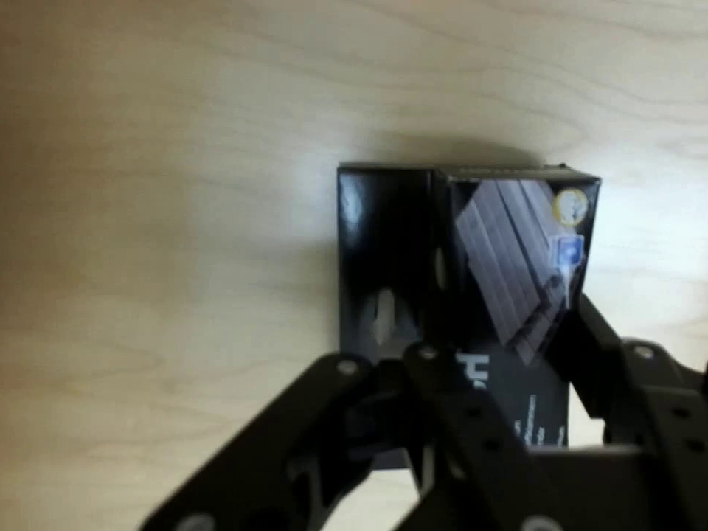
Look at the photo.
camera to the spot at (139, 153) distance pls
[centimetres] Somewhere near 17.3cm.
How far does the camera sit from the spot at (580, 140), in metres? That's 0.170m.
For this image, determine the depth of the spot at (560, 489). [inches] About 3.3in.
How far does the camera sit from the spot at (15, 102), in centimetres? It's about 16.9cm away.
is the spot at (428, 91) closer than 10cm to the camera Nope
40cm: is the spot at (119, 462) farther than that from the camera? Nope
